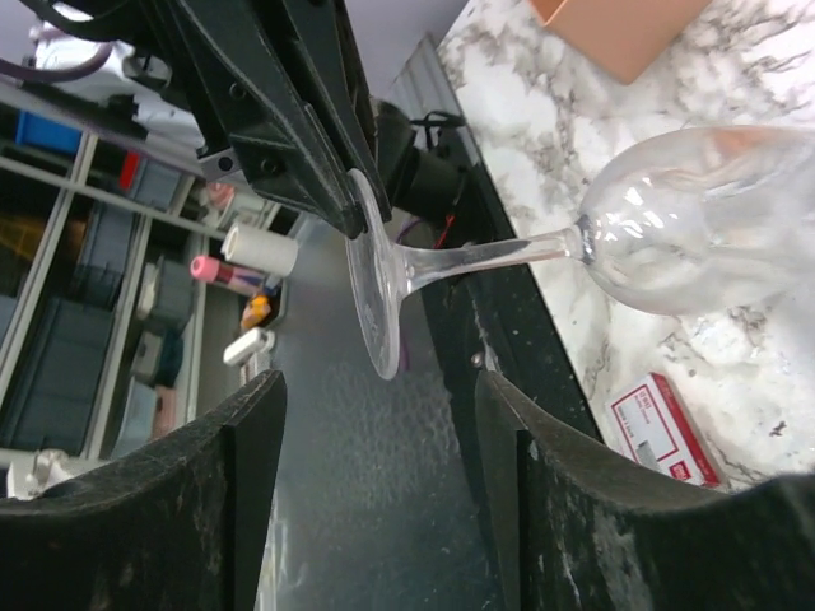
(1) Is the red-and-white pack at (660, 444) less than 5.1 inches away from the gripper tips or not? (Y/N)
Solution: N
